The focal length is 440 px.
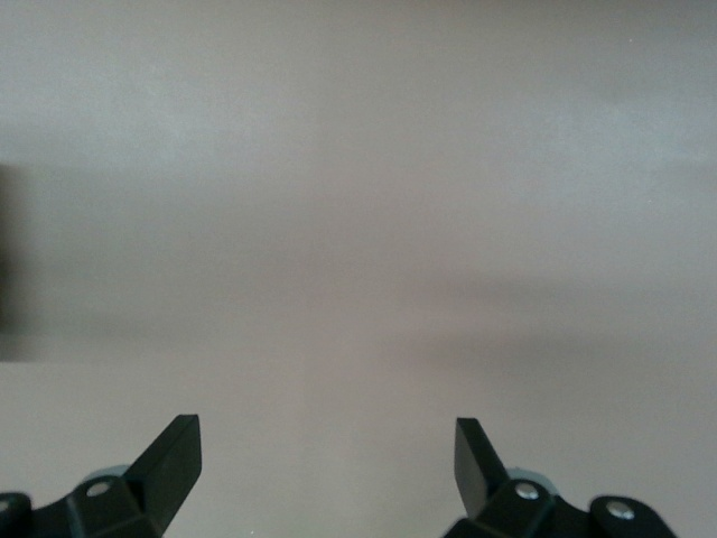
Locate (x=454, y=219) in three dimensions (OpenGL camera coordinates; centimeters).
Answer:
(11.7, 6.5, -54.7)

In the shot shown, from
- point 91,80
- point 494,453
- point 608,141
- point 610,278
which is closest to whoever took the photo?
point 494,453

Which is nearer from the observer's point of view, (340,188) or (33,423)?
(340,188)

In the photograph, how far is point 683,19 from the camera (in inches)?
19.98

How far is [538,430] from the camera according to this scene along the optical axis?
1.988 ft

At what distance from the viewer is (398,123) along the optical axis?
522 mm

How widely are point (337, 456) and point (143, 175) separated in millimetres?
449

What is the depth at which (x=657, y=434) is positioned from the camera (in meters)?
0.61

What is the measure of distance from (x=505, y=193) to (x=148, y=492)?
513 millimetres

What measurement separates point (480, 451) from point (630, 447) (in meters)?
0.64

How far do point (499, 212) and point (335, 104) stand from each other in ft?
0.79

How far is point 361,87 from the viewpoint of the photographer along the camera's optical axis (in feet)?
1.68

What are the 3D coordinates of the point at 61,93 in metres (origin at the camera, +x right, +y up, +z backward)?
(-0.352, 0.207, -0.503)

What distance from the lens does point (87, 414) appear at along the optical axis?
0.58m

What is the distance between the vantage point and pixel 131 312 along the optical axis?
555 millimetres

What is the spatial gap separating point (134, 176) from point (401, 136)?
0.33 meters

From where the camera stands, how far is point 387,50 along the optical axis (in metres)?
0.51

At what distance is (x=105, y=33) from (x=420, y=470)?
2.237 feet

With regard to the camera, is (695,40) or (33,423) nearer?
(695,40)

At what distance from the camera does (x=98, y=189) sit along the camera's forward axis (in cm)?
52.5

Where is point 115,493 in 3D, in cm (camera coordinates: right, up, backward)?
(-6.0, -5.4, -10.5)

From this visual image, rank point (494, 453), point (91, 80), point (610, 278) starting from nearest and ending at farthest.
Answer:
1. point (494, 453)
2. point (91, 80)
3. point (610, 278)
